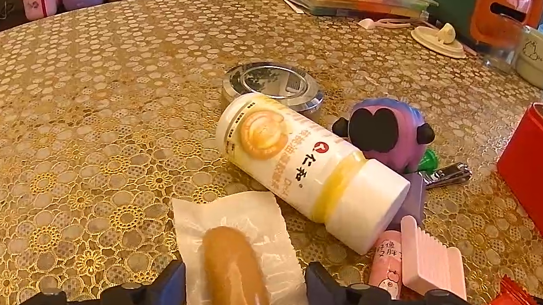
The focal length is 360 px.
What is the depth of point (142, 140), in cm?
24.2
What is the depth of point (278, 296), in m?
0.152
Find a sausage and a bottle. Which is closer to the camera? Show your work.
Sausage: at (236, 297), depth ≈ 13.3 cm
Bottle: at (309, 168), depth ≈ 17.0 cm
Comparison: 13.3 < 17.0
Closer: sausage
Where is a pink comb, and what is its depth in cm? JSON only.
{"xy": [432, 263], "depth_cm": 16.2}
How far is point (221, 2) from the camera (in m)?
0.470
